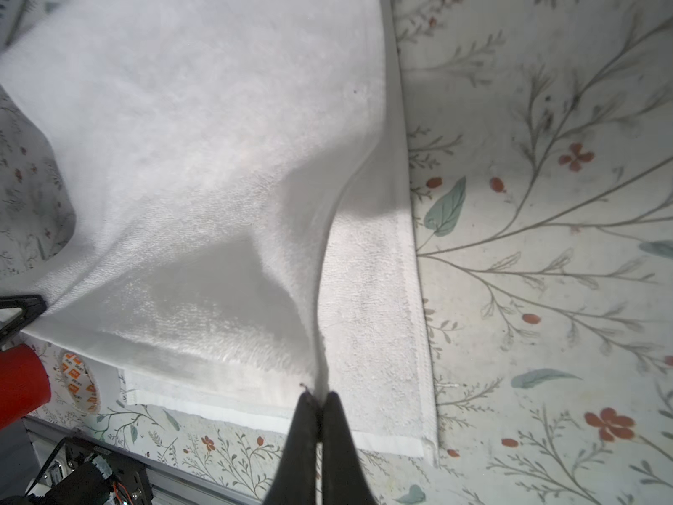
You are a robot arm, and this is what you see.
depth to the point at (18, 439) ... 54.7 centimetres.
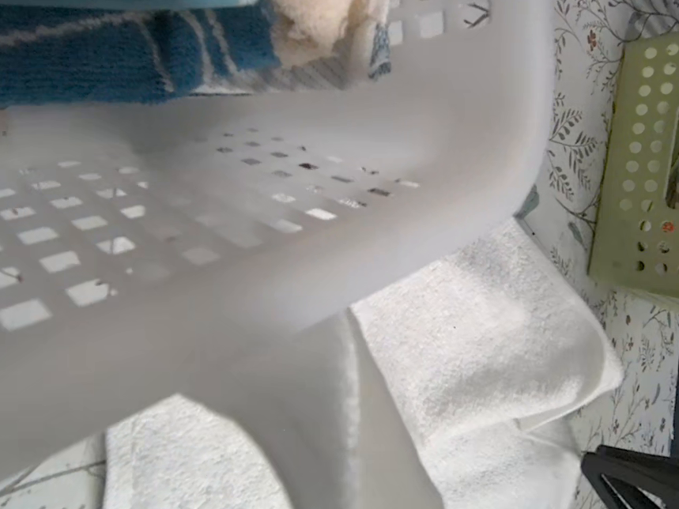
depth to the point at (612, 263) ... 43.2 centimetres.
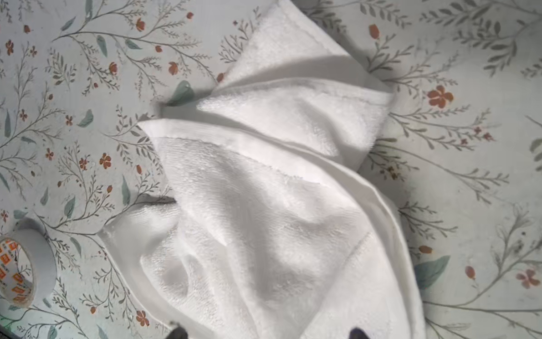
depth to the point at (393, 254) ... 21.3 centimetres.
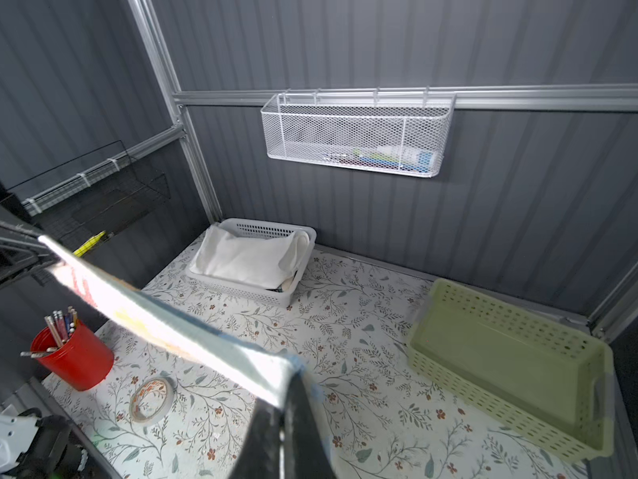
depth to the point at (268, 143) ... 64.7 centimetres.
